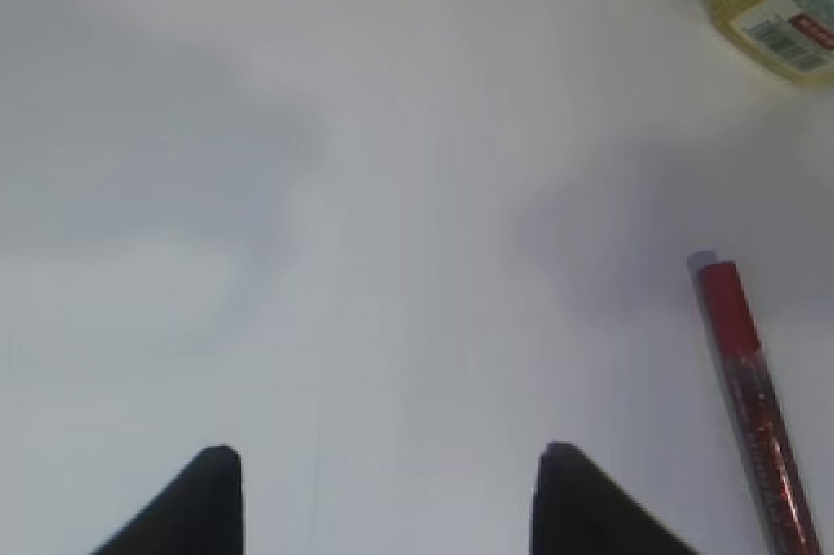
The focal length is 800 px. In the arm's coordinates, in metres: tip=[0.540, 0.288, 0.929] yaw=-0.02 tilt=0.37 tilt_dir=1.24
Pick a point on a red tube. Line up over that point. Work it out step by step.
Red tube: at (750, 384)
Where the gripper would land: (329, 373)
Offset right in the picture: about 0.148 m
Offset up in the picture: about -0.003 m
Picture right, in the arm's axes = (cos(yaw), sin(yaw)) = (cos(-0.02), sin(-0.02)) = (1.000, -0.020)
Picture up, in the arm's axes = (-sin(yaw), cos(yaw)) = (0.020, 1.000)
Move = offset right * picture right + offset up * picture up = 0.148 * (1.000, -0.020) + (-0.003) * (0.020, 1.000) = (0.148, -0.006) m
New position = tip + move = (0.540, 0.288) + (0.148, -0.006) = (0.688, 0.282) m
Length of the move = sqrt(0.148^2 + (-0.006)^2) = 0.148 m
Lined up already (within 0.02 m)? 0.148 >= 0.02, so no
